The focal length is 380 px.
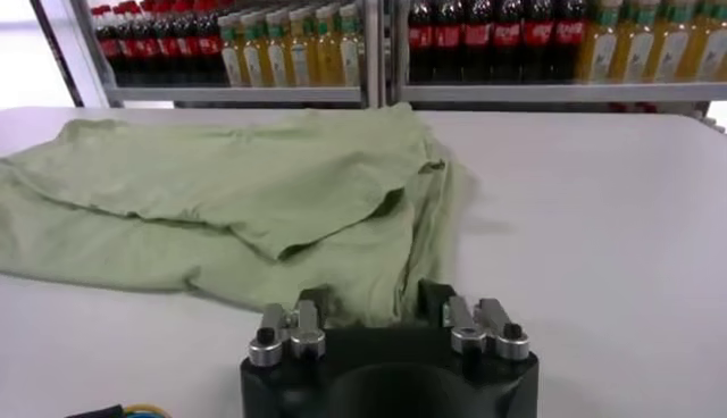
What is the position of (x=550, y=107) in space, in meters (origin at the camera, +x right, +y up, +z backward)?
(0.555, 0.322, -1.139)

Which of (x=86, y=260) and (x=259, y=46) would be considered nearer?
(x=86, y=260)

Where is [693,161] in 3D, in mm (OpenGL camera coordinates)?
(342, 54, -392)

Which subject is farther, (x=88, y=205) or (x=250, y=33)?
(x=250, y=33)

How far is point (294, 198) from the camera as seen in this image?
358 mm

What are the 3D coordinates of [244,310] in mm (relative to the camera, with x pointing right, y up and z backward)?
(-87, -69, -266)

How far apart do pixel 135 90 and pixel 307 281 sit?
49.27 inches

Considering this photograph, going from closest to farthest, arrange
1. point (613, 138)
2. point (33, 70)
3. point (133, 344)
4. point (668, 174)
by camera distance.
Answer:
1. point (133, 344)
2. point (668, 174)
3. point (613, 138)
4. point (33, 70)

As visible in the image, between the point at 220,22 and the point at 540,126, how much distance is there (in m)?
0.95

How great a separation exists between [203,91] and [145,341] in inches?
42.51

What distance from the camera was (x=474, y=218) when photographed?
0.32 m

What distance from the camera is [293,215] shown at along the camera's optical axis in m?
0.34

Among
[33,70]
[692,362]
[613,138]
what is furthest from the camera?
[33,70]

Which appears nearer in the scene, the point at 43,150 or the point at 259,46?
the point at 43,150

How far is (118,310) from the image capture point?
255 mm

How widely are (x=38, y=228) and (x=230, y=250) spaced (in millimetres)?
203

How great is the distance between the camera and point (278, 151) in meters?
0.47

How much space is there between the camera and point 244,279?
0.908 ft

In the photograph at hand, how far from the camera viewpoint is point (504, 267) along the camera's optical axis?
0.27m

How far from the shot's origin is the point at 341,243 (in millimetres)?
294

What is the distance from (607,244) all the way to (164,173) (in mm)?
446

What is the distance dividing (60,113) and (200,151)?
433 millimetres

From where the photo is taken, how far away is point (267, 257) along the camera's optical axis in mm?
290
